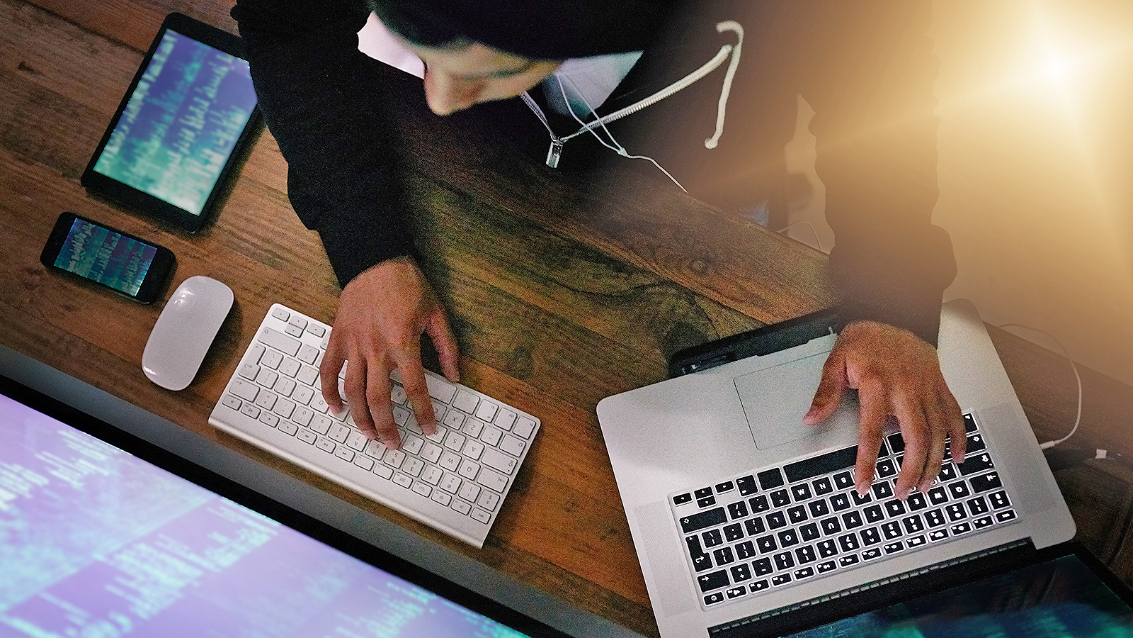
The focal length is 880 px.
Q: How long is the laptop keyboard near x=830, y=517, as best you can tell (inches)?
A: approximately 10.4 inches
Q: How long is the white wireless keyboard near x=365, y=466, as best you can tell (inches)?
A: approximately 10.3 inches
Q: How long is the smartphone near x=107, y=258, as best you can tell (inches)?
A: approximately 4.6 inches
